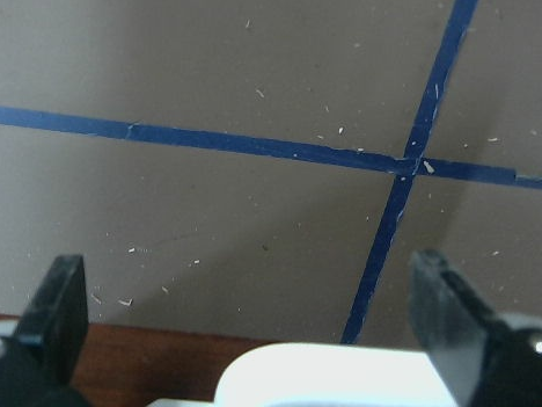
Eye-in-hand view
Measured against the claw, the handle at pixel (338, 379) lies right.
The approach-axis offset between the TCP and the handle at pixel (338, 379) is 0.02 m.
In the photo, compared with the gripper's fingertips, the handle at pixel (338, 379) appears lower.
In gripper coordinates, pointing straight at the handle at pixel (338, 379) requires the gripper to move down.
